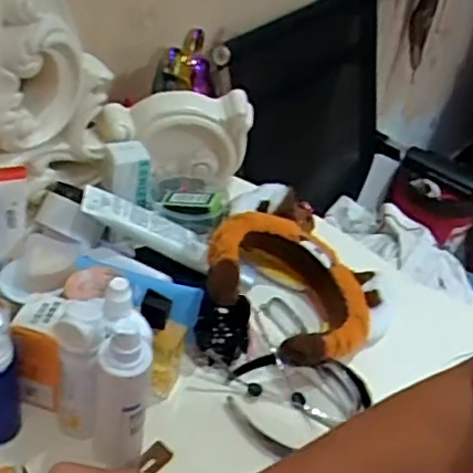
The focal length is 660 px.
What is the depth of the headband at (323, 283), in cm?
70.2
